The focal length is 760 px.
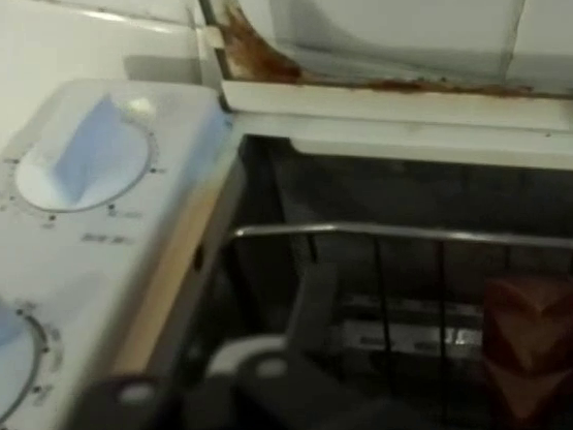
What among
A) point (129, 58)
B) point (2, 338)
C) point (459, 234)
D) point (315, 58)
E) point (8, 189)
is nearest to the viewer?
point (2, 338)

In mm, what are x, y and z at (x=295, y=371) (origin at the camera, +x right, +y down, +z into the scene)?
(2, 24, 116)

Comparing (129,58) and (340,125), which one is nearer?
(340,125)

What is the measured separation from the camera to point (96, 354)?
19.8cm

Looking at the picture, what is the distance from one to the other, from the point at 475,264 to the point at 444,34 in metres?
0.078

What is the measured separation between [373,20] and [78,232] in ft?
0.376

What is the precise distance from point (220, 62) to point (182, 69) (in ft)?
0.152

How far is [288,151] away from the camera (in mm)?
278

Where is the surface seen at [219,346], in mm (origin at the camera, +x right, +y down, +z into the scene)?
(-20, 42, 246)

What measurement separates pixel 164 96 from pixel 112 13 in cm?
4.3

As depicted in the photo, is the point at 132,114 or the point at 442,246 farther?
the point at 132,114

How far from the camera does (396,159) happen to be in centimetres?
26.8

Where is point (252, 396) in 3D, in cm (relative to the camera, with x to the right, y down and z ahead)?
(-0.5, 2.6, 11.1)

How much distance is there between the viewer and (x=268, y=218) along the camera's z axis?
28.6 cm

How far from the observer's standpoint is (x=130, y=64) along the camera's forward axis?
0.981 feet

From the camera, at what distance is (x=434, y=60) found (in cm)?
25.7

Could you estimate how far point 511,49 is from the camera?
244 mm

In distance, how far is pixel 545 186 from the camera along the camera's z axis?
0.259 metres

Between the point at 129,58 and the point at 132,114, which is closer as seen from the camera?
the point at 132,114

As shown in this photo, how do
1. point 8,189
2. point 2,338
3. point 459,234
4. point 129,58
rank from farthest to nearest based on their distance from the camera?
point 129,58, point 8,189, point 459,234, point 2,338

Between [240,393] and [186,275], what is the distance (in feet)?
0.370

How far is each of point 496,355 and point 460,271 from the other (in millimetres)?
32

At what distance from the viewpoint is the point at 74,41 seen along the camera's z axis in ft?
0.978
